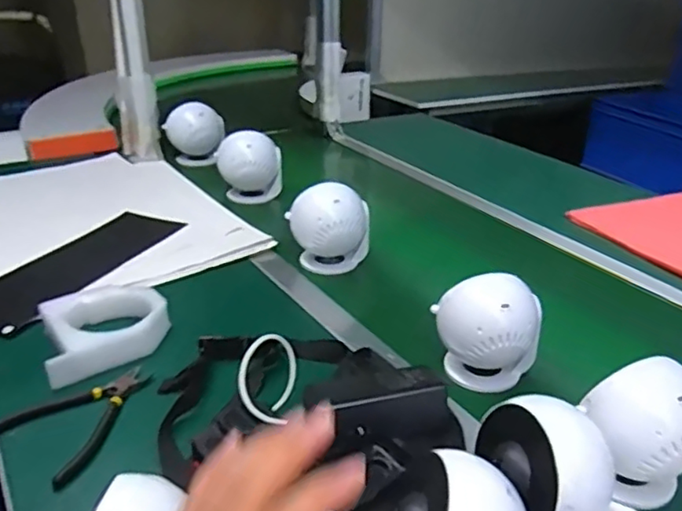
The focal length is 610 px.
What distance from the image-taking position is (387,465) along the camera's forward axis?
0.528m

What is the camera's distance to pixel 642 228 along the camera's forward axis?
3.450ft

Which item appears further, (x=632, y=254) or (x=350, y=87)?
(x=350, y=87)

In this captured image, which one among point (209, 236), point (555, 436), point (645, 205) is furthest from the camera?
point (645, 205)

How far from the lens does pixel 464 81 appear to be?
239.4 cm

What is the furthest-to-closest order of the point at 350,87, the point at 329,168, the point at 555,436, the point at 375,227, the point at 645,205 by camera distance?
1. the point at 375,227
2. the point at 350,87
3. the point at 329,168
4. the point at 645,205
5. the point at 555,436

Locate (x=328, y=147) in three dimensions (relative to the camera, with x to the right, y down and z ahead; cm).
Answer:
(-2.8, -28.1, 158.8)

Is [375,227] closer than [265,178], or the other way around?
[265,178]

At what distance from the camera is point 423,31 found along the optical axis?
2.321 metres

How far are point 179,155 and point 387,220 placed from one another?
1163 mm

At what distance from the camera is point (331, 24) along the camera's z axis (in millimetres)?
1457

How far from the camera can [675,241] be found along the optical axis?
39.99 inches

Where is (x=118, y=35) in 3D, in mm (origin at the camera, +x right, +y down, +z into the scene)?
(-432, -432, 1238)

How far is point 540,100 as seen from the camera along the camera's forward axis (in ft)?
8.065

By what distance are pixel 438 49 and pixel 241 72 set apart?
0.789 m

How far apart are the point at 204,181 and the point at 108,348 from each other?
2.340ft

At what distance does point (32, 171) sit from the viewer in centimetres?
128.9

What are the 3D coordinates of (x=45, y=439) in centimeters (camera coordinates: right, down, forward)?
(-28.3, 17.8, 62.3)

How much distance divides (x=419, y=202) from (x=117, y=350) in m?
1.812

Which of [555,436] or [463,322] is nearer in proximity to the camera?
[555,436]

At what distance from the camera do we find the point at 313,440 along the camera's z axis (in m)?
0.256

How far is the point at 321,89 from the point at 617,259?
831mm

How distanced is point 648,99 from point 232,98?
171.1 cm
